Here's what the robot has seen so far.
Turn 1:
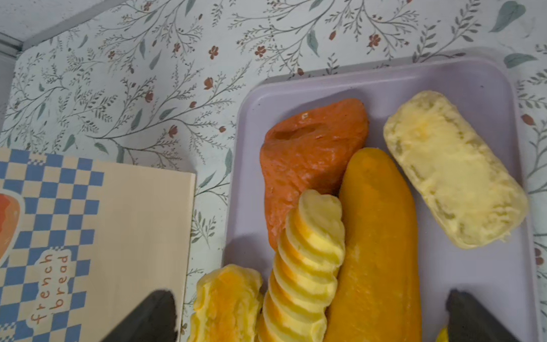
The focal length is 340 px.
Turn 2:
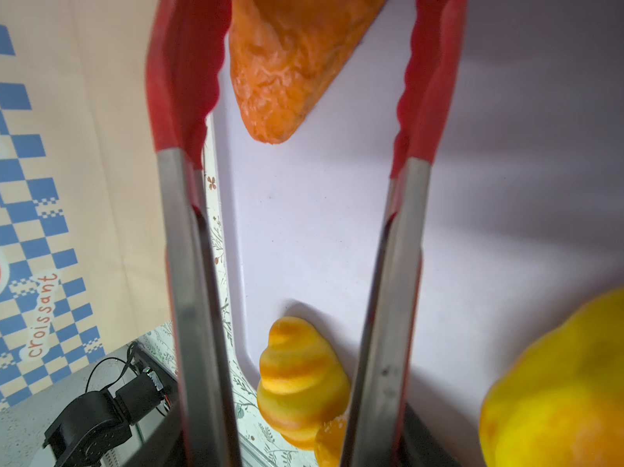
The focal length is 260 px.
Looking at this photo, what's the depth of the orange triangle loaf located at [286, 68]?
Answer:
11.4 centimeters from the camera.
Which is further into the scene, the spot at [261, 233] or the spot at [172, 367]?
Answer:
The spot at [172, 367] is deeper.
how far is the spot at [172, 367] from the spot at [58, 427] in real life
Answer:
Looks like 15.9 centimeters.
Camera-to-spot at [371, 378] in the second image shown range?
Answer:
Its depth is about 5.8 centimeters.
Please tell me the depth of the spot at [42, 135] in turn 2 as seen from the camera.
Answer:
Around 13.3 centimeters.
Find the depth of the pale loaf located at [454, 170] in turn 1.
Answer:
Its depth is about 22.4 centimeters.
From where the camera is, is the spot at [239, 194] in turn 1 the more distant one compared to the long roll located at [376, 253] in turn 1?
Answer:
yes
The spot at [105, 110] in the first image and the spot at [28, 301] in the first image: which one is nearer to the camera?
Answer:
The closer one is the spot at [28, 301] in the first image.
